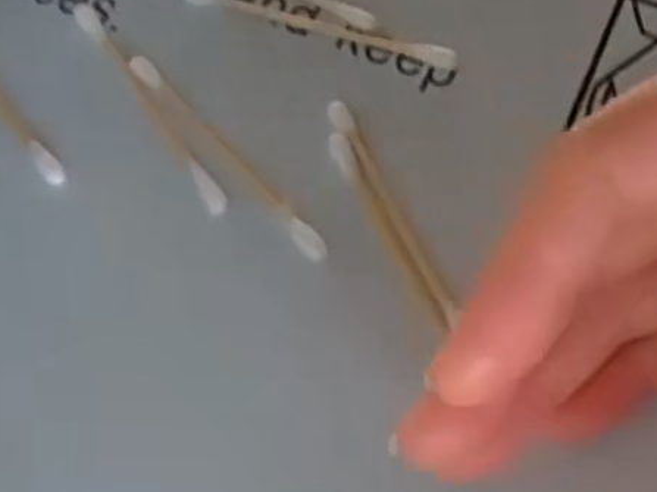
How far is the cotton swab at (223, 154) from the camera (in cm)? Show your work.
Endpoints: (133, 56), (324, 257)
Real size ~ 6.3 cm
Size in the image = sqrt((324 - 133)**2 + (257 - 56)**2) = 277 px
Focal length ~ 1030 px
Distance from the camera = focal length * real size / size in the image = 1030 * 6.3 / 277 = 23.4 cm
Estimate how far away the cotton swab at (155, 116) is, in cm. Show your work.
Endpoints: (78, 4), (224, 212)
Real size ~ 6.0 cm
Size in the image = sqrt((224 - 78)**2 + (212 - 4)**2) = 254 px
Distance from the camera = focal length * real size / size in the image = 1030 * 6.0 / 254 = 24.3 cm
